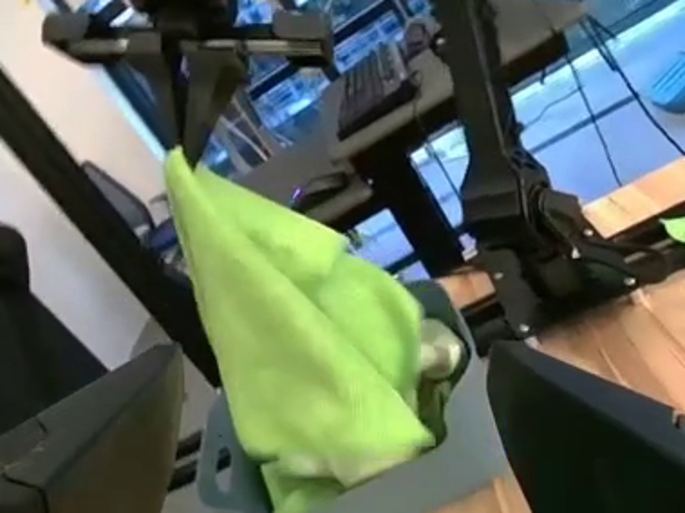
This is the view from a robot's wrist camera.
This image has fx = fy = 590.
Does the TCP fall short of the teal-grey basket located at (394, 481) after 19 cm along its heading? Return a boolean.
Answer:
True
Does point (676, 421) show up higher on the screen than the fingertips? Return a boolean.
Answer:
False
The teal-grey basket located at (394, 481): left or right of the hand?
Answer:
Right!
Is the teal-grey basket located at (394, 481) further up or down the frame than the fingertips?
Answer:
Down
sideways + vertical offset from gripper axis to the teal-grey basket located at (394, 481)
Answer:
Right by 7.6 cm and down by 27.3 cm
